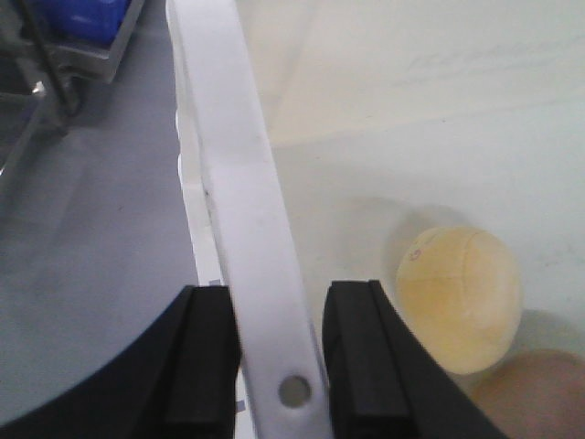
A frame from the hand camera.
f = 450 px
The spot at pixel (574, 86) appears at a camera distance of 36.5 cm.
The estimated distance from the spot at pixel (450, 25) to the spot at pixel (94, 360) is 116.6 cm.
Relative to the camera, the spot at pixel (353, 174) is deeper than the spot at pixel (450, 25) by 8.9 cm.
